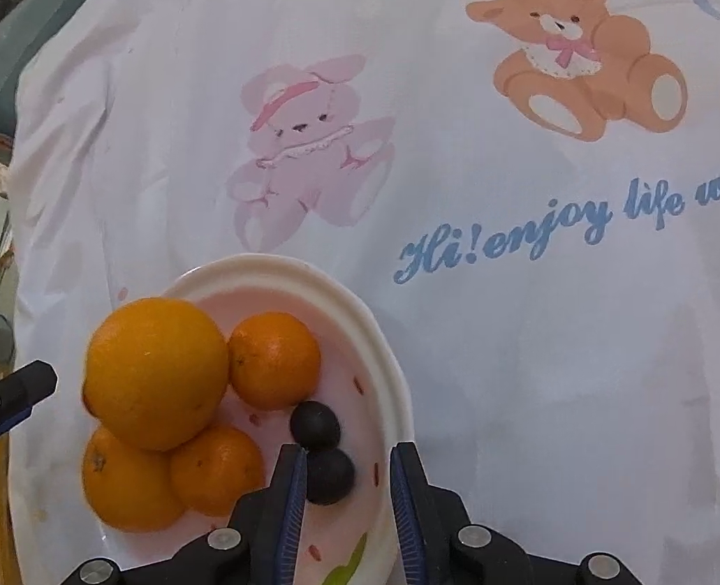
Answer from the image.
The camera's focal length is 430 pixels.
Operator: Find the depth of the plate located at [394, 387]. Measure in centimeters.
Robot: 15.4 cm
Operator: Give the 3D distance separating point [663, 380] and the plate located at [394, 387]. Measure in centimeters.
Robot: 10.2 cm
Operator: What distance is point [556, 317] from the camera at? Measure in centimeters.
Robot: 14.9 cm
